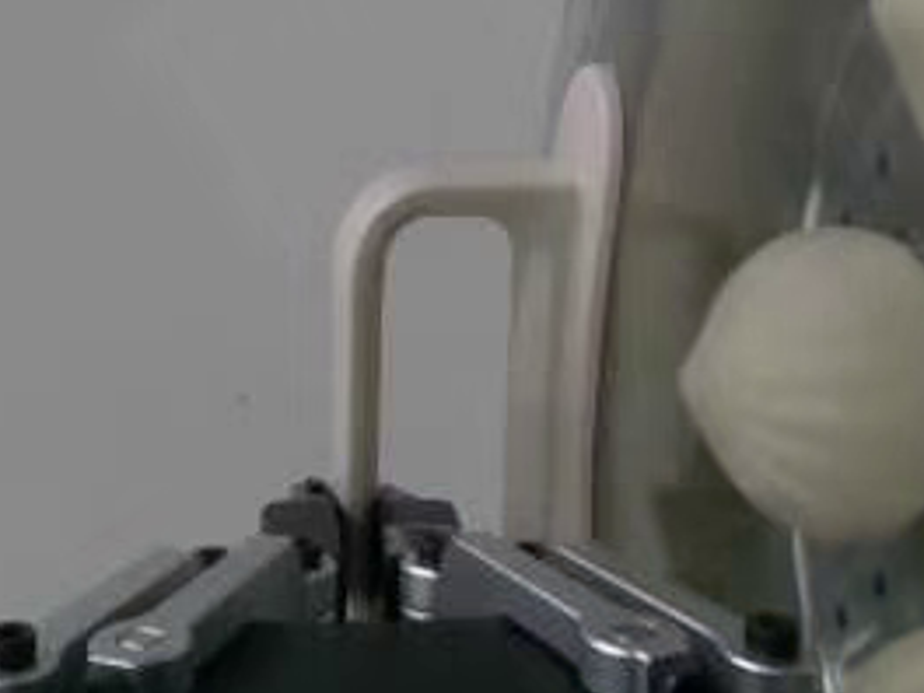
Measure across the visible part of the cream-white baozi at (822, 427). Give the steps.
Real size ≈ 7.7 cm
Edge pixels: (801, 231), (835, 540)
Apparent size = √((835 - 801)² + (540 - 231)²) = 311 px
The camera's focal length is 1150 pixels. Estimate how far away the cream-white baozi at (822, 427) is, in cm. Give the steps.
Distance from the camera = focal length × real size / apparent size = 1150 × 7.7 / 311 = 28.5 cm
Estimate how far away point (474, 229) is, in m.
0.530
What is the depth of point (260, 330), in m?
0.534
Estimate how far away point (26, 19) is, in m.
0.518
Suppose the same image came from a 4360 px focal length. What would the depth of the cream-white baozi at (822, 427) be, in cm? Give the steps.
Distance from the camera = focal length × real size / apparent size = 4360 × 7.7 / 311 = 107.9 cm
